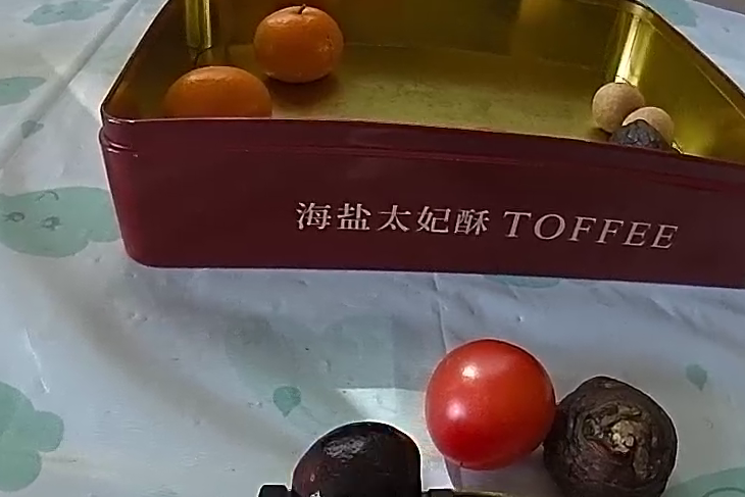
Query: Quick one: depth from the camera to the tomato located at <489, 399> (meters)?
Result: 0.137
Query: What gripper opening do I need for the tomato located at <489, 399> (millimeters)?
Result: 30
